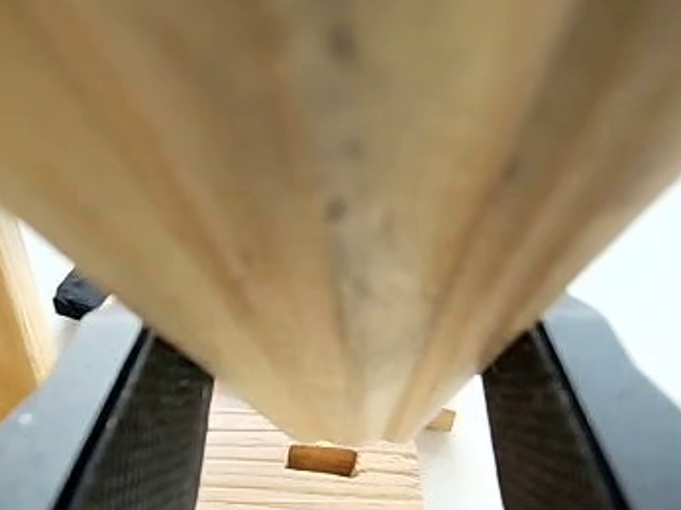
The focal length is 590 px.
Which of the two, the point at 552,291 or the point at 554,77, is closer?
the point at 554,77

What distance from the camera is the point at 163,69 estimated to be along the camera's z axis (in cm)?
4.5

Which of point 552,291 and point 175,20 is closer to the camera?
point 175,20

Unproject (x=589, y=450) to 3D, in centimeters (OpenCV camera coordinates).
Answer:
(2.5, 2.0, 6.0)

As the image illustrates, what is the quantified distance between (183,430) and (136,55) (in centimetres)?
5.6

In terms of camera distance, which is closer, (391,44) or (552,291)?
(391,44)

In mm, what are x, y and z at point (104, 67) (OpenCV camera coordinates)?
(-17, -14, 45)

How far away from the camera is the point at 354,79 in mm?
45

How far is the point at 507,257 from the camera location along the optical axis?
0.201 ft

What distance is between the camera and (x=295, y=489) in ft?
0.908

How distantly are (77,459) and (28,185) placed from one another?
28 mm

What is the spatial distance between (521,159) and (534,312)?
1.10 inches

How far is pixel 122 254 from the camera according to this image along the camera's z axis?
6.1 centimetres

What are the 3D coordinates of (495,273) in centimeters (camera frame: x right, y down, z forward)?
(1.7, 0.2, 6.3)

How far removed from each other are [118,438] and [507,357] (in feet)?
0.162

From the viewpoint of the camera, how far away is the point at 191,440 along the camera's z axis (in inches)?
3.42

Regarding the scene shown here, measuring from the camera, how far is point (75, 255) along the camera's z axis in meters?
0.062

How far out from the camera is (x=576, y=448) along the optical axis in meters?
0.062

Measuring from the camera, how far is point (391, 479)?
288 mm

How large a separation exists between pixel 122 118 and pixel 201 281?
2.1cm
